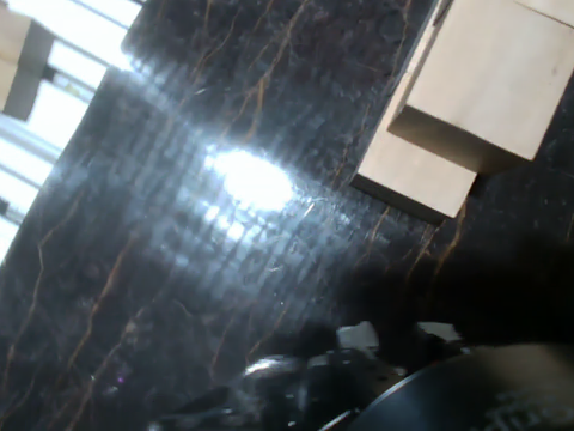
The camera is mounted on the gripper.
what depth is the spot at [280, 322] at ~34.1 centimetres.
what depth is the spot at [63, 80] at ~35.2 centimetres.
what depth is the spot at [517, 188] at ~34.2 centimetres.
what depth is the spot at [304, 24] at ~34.8 centimetres.
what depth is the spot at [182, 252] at ~34.4 centimetres.
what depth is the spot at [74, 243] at ~34.5 centimetres.
